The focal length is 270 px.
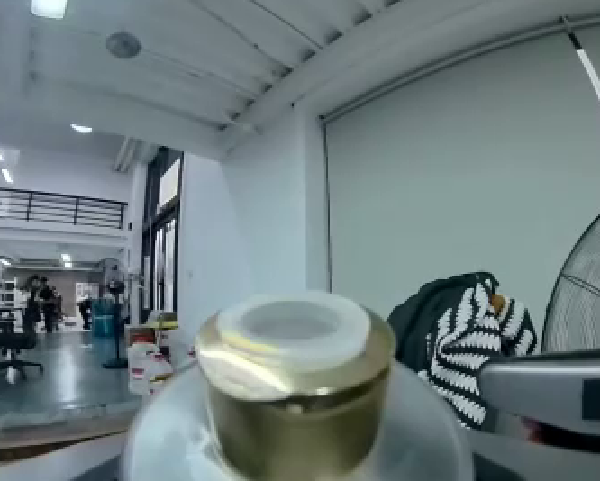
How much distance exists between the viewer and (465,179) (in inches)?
52.61

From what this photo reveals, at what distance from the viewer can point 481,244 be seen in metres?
1.231

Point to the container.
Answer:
[296, 411]

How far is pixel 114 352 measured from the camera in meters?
3.337

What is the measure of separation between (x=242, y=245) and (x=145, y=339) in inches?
67.85

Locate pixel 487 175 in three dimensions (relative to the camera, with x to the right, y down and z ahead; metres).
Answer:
(0.941, -0.357, 1.257)

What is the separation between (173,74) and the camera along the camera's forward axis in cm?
189.0

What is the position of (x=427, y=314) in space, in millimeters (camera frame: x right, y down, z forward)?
(422, 230, 826)

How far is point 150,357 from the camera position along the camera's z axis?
1868mm

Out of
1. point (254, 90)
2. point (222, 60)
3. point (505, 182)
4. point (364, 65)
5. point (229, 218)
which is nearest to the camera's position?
point (505, 182)

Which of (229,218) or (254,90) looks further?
(229,218)

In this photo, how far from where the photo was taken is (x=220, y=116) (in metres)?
2.486

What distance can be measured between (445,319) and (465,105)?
49.87 inches

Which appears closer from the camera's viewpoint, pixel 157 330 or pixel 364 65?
pixel 364 65

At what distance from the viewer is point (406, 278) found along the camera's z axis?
4.879 feet

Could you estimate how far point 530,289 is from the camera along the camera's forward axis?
40.59 inches

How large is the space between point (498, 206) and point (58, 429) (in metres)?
3.016

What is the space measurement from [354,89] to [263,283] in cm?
155.0
